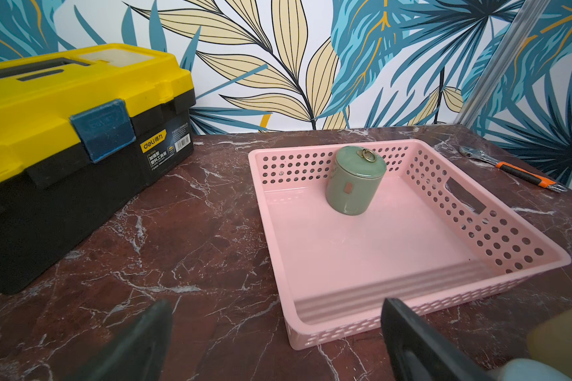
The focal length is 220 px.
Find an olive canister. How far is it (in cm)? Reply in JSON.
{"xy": [358, 170], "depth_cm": 33.3}
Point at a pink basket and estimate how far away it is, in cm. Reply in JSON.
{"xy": [437, 252], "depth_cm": 34.1}
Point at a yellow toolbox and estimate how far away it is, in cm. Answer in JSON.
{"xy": [75, 128], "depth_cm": 24.8}
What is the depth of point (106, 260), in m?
0.295
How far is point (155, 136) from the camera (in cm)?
37.1
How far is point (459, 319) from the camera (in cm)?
27.4
